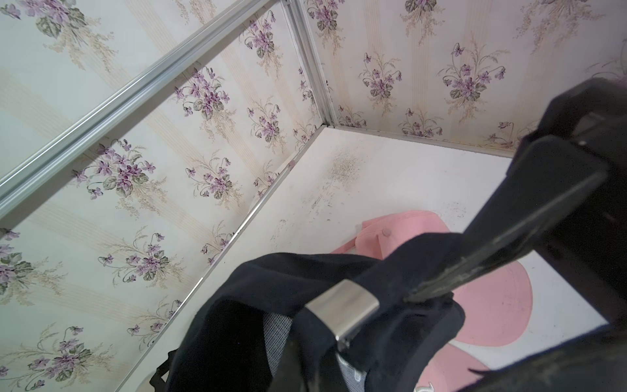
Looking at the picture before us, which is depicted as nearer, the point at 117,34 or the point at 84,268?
the point at 117,34

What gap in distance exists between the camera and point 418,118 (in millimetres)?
635

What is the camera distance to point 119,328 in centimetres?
49.5

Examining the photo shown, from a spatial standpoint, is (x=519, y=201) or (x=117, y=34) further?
(x=117, y=34)

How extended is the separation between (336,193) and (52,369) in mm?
675

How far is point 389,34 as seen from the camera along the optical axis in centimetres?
52.2

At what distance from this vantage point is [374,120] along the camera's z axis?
2.403 feet

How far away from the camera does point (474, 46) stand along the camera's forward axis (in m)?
0.448

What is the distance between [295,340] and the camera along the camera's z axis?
7.4 centimetres

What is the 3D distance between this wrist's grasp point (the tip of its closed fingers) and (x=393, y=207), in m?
0.456

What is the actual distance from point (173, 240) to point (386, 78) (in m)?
0.684

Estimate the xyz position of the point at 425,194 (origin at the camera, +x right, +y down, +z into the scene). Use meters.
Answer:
(0.263, 0.003, 0.500)

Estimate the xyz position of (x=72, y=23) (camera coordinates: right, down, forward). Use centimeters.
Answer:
(-36.7, -24.7, 33.9)

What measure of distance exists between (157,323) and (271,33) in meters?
0.759

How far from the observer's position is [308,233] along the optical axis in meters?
0.546

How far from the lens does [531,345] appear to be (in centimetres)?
31.1

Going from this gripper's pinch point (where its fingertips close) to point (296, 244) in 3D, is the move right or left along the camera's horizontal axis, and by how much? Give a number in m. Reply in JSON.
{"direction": "left", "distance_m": 0.032}

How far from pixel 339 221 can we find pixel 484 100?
42.5 cm

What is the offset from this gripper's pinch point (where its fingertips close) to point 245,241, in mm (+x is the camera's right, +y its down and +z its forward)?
(-177, 75, 513)

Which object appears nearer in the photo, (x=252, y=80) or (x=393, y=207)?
(x=393, y=207)

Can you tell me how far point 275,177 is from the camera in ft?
2.447

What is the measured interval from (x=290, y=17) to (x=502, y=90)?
54.2 cm

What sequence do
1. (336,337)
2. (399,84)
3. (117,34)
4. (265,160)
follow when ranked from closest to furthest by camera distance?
1. (336,337)
2. (117,34)
3. (399,84)
4. (265,160)

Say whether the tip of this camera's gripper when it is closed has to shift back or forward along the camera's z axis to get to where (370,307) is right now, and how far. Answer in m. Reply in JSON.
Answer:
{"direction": "back", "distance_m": 0.021}

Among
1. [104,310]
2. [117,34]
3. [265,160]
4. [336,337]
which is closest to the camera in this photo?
[336,337]

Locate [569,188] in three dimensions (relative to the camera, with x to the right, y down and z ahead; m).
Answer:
(0.083, -0.001, 0.070)

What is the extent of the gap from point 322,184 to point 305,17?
43.2cm
